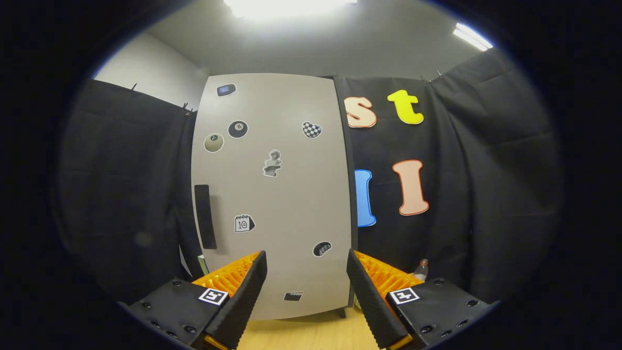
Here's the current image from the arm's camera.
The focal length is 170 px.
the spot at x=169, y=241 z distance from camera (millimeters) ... 549
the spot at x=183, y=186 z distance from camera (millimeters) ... 669
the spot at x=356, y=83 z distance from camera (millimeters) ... 861
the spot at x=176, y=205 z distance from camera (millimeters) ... 644
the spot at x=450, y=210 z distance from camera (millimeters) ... 615
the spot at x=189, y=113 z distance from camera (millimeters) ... 737
